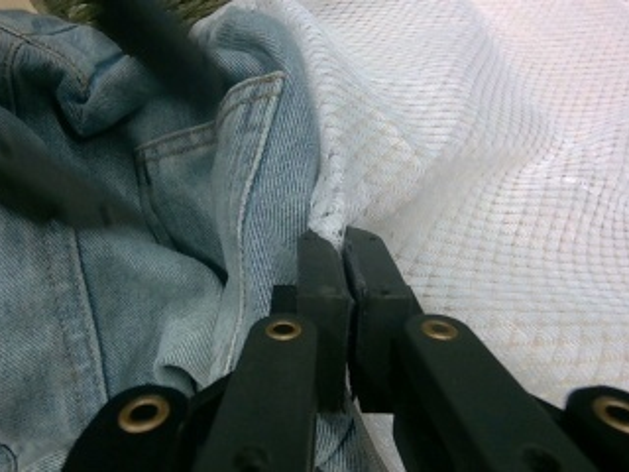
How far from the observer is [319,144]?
0.472 ft

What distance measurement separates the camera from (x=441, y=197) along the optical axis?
0.21m

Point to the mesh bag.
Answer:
[519,177]

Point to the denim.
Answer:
(30, 244)

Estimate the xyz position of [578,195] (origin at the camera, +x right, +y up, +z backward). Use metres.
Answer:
(0.145, 0.022, -0.239)

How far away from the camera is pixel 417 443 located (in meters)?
0.07

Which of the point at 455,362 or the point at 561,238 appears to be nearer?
the point at 455,362

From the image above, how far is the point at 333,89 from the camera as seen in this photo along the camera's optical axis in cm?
15.0

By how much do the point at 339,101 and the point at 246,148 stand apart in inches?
1.51

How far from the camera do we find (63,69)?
0.543 ft

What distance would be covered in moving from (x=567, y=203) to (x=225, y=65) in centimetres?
19.2

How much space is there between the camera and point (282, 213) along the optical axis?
13.6 cm

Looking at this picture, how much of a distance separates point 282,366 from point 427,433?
0.03 meters

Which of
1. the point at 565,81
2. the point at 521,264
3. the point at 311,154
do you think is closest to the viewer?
the point at 311,154

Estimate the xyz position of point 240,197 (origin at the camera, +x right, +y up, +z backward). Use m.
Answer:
(-0.024, 0.012, -0.137)

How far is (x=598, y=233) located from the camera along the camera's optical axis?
232mm

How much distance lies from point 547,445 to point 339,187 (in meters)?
0.10

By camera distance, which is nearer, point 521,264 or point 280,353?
point 280,353

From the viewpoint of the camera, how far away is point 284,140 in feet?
0.45
